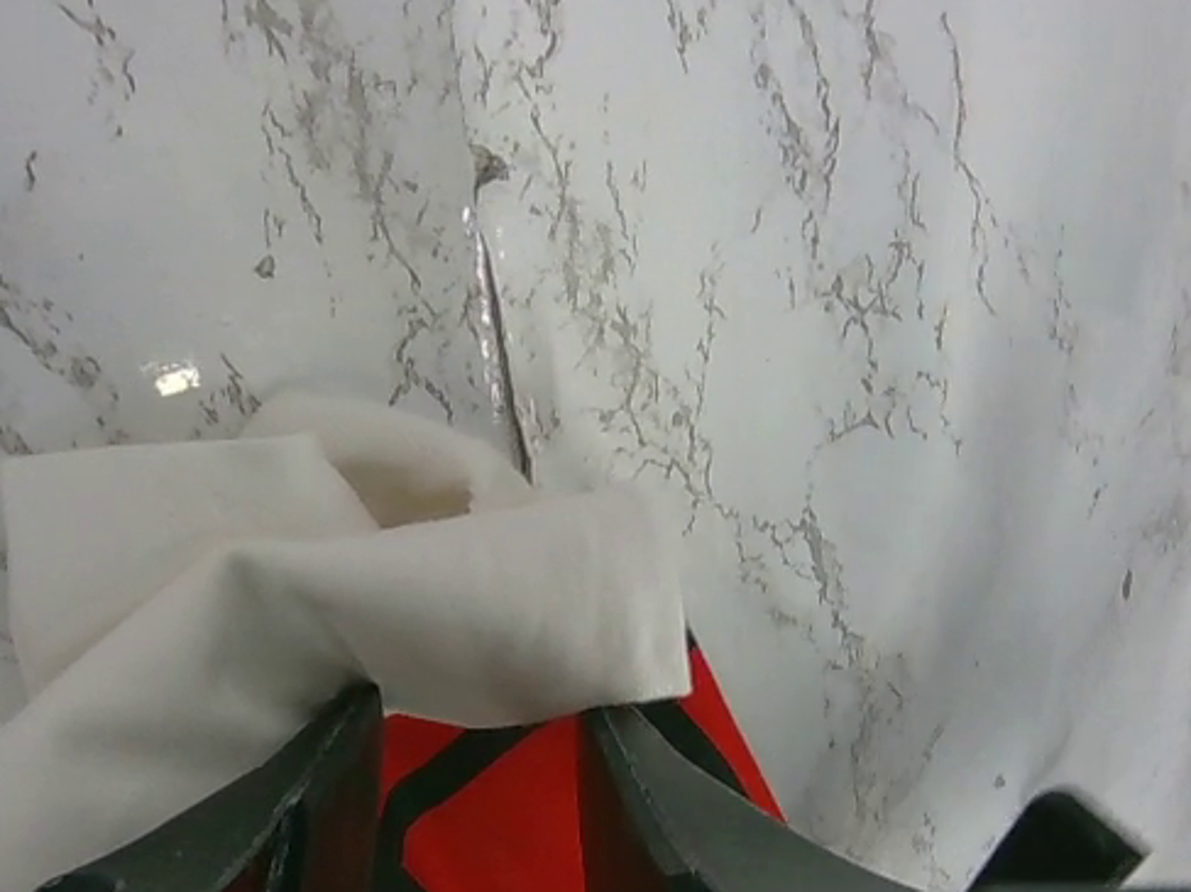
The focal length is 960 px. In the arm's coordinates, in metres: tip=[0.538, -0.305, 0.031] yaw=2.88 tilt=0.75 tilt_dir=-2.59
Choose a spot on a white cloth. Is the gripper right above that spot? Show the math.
White cloth: at (204, 585)
Going straight down, the gripper lands at: (470, 695)
Offset right in the picture ≈ -0.037 m
Offset up in the picture ≈ 0.024 m
Picture right, in the arm's axes = (cos(yaw), sin(yaw)) = (cos(2.88), sin(2.88)) = (-0.966, 0.259)
Picture up, in the arm's axes = (-sin(yaw), cos(yaw)) = (-0.259, -0.966)
Move = offset right · picture right + offset up · picture up = -0.037 · (-0.966, 0.259) + 0.024 · (-0.259, -0.966) = (0.030, -0.033) m
Target = tip + move = (0.538, -0.305) + (0.030, -0.033) = (0.568, -0.338) m
Distance to move = √(0.030² + (-0.033)²) = 0.045 m
Lined up (within 0.02 m)? 0.045 ≥ 0.02, so no
